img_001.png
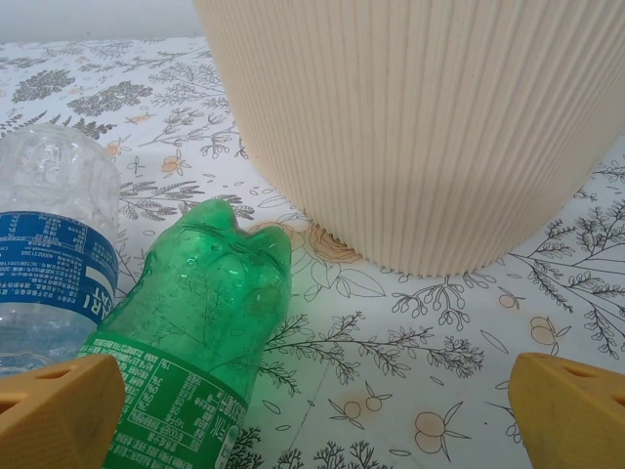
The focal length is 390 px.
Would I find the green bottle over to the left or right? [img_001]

left

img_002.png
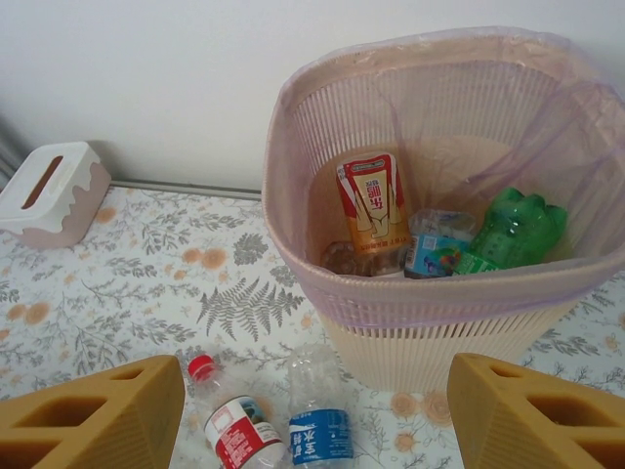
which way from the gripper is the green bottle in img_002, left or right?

right

